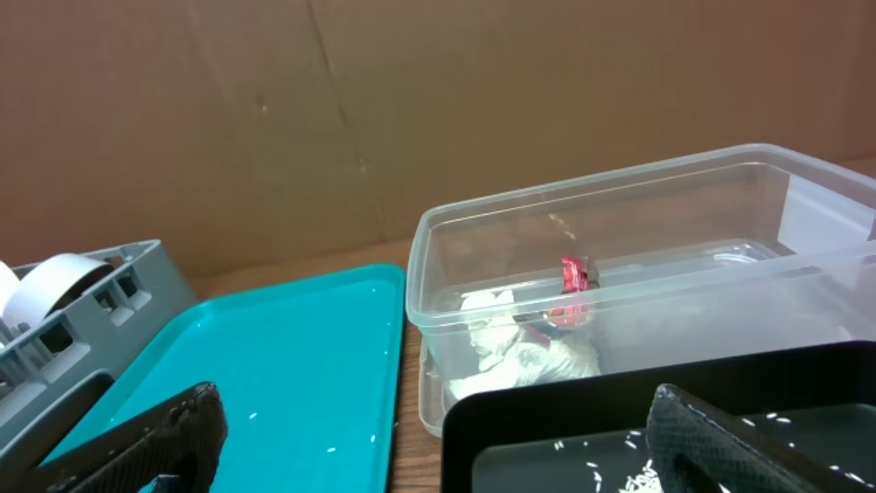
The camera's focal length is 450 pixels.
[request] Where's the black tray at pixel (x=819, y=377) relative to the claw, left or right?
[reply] right
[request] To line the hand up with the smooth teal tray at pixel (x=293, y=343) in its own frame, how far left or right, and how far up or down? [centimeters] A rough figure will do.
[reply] 15 cm left / 22 cm down
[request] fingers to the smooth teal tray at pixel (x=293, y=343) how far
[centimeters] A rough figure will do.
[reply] 41 cm
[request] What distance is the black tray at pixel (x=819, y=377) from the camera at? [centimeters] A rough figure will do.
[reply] 26 cm
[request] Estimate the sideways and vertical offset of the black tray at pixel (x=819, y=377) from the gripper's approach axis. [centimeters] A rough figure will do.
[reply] 23 cm right / 11 cm down
